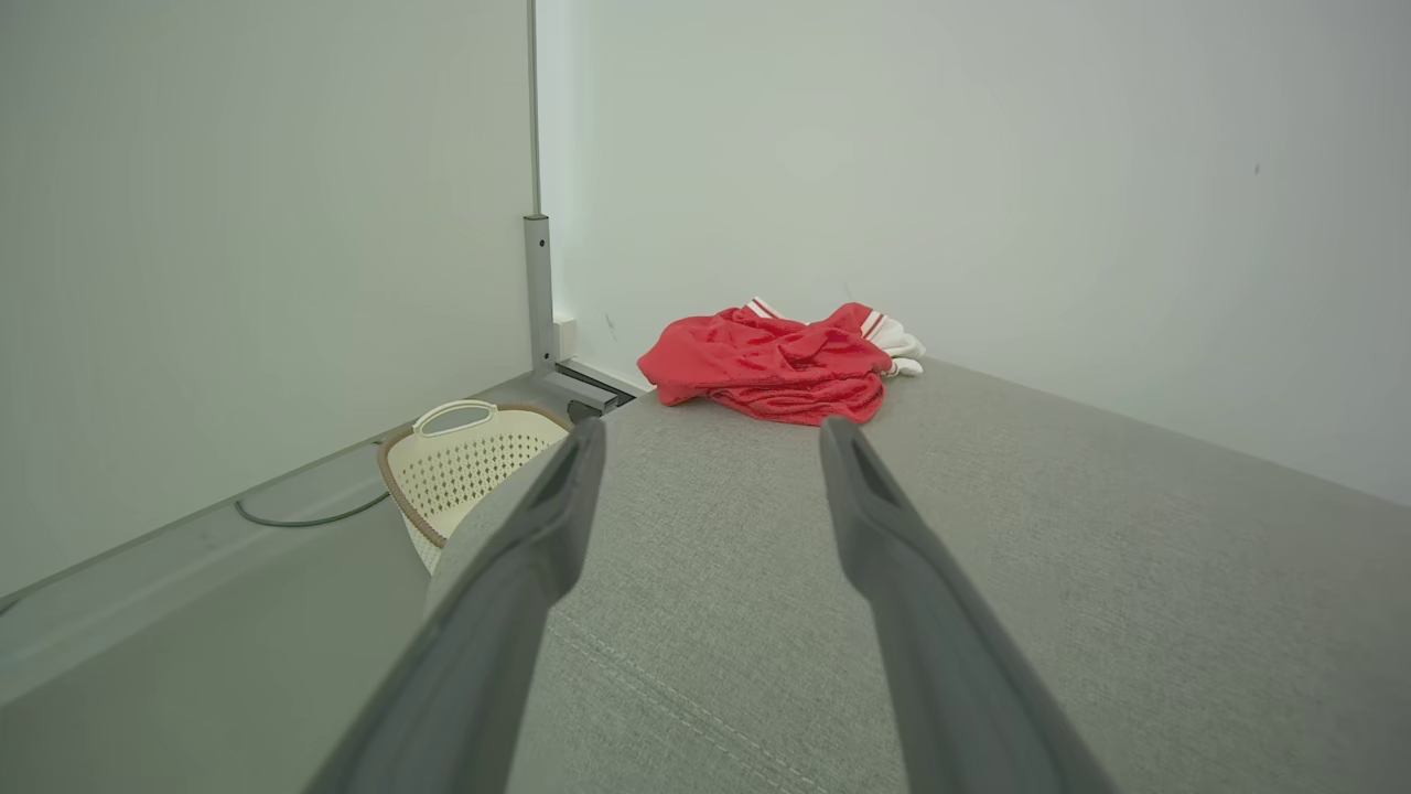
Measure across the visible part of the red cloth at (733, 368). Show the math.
Actual span: about 21.2 cm
Edge pixels: (643, 372), (891, 362)
Span in pixels = sqrt((891 - 643)^2 + (372 - 362)^2) = 248 px
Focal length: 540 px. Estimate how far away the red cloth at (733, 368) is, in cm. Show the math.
Distance from the camera = focal length * actual span / span in pixels = 540 * 21.2 / 248 = 46.2 cm
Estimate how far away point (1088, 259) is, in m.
0.63
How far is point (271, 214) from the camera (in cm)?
61.8
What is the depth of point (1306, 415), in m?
0.56
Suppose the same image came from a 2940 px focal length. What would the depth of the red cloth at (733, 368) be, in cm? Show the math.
Distance from the camera = focal length * actual span / span in pixels = 2940 * 21.2 / 248 = 251.3 cm
